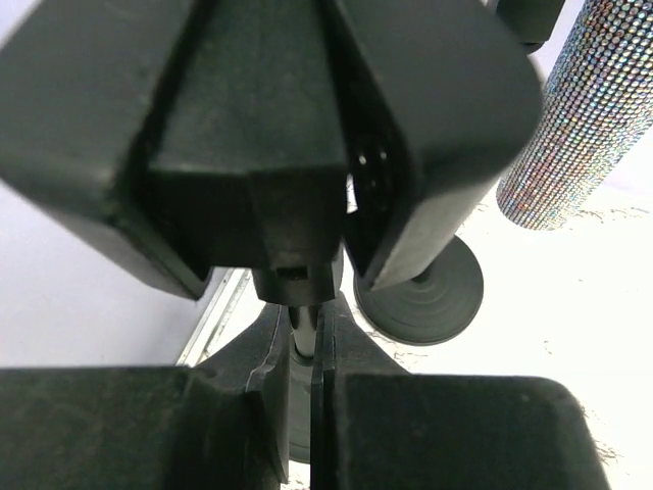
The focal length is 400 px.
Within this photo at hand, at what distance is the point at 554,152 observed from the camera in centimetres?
16.2

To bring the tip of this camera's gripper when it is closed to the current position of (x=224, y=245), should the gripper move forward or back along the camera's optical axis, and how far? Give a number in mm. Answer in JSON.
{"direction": "back", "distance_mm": 93}

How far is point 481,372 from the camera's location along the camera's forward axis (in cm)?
31.4

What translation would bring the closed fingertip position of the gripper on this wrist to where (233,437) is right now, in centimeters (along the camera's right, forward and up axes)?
(-0.4, -10.7, -0.1)

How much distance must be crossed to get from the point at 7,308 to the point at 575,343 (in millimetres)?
383

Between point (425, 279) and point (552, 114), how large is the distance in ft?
0.637

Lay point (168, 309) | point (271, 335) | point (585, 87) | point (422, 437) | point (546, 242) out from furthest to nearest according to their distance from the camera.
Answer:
point (546, 242) → point (168, 309) → point (585, 87) → point (271, 335) → point (422, 437)

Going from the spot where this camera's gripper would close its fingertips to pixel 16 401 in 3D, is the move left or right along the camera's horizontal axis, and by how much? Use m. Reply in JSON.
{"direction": "left", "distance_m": 0.019}

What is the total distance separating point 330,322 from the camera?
0.352 feet

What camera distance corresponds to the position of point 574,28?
128mm

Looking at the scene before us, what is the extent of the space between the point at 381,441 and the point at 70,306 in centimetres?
26.2

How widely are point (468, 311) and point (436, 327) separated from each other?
0.101 ft

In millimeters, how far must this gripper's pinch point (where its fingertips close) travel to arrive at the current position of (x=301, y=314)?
38

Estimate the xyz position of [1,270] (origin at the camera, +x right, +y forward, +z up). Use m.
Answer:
(-0.160, 0.193, -0.010)

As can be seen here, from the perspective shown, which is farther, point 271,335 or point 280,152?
point 271,335

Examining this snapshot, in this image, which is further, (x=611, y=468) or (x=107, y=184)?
(x=611, y=468)

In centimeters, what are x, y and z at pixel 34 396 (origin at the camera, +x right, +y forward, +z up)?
(-2.4, 3.2, -1.2)

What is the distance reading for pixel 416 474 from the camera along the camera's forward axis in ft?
0.094

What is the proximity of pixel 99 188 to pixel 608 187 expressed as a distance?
1.456 feet

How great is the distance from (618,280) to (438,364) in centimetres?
17.3

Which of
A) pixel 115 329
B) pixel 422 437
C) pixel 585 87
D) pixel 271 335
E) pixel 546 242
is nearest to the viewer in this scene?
pixel 422 437

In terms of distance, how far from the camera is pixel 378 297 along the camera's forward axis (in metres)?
0.332

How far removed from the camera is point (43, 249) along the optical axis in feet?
0.688

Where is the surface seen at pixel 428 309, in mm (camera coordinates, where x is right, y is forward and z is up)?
(80, 323, -48)

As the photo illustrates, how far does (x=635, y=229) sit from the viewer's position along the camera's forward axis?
355 millimetres

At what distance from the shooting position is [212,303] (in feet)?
1.229

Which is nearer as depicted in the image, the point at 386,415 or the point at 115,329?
the point at 386,415
